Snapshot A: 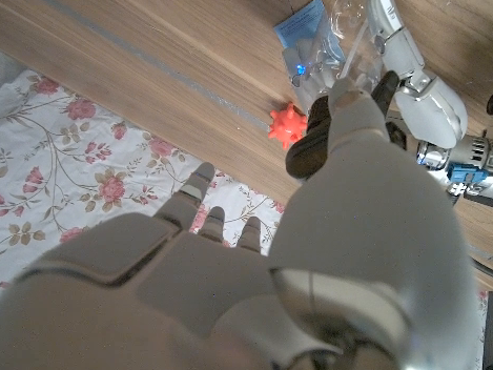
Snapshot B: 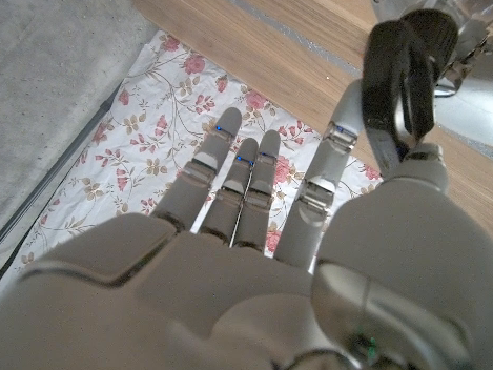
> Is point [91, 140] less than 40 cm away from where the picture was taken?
nope
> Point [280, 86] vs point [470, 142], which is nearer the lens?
point [470, 142]
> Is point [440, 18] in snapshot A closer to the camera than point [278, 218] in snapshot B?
yep
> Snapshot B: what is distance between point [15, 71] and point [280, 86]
57.9 cm
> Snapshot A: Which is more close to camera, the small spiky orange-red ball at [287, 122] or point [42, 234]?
the small spiky orange-red ball at [287, 122]
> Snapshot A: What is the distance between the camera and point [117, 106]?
61.4 cm
